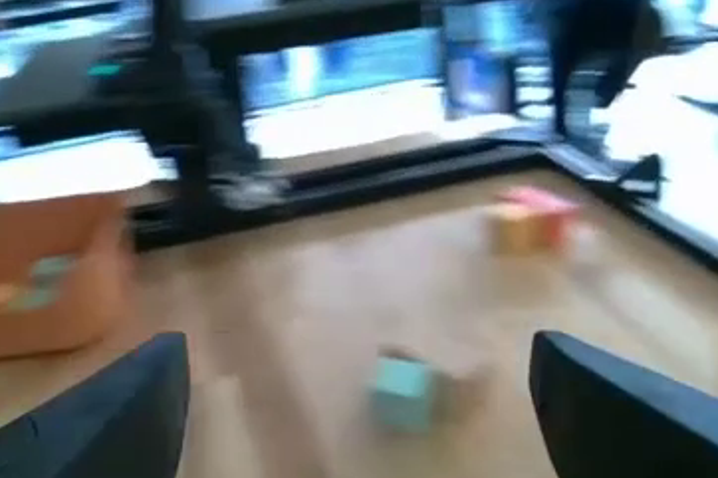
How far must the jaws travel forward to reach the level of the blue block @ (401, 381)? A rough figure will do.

Estimated 23 centimeters.

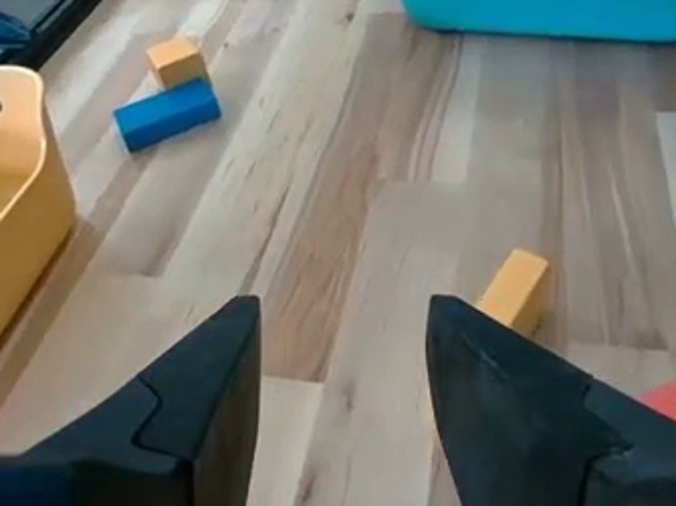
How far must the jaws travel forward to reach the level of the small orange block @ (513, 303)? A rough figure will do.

Estimated 11 centimeters.

